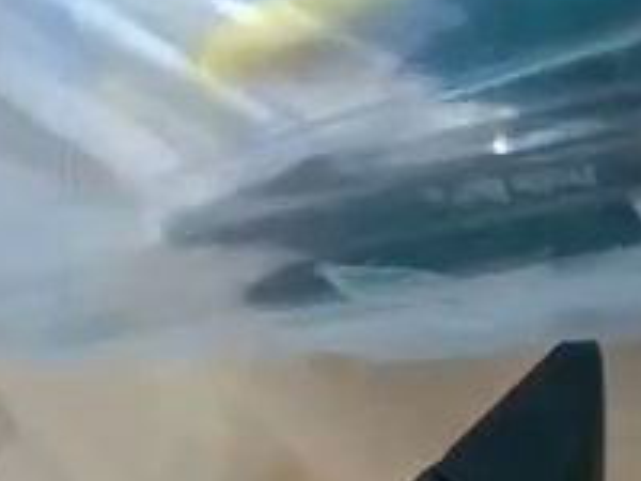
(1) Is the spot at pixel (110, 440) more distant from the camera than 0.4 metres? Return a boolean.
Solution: False
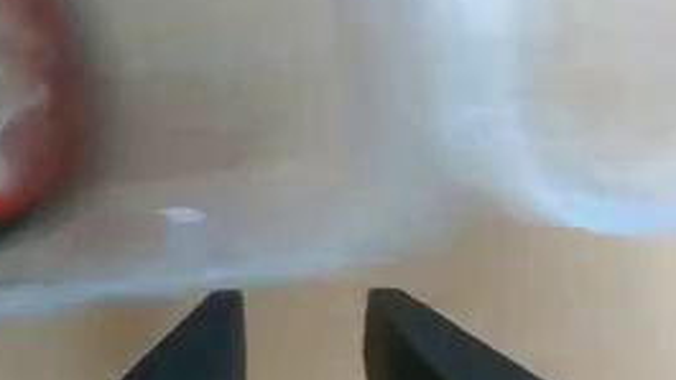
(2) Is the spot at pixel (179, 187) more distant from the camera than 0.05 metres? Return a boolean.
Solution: True
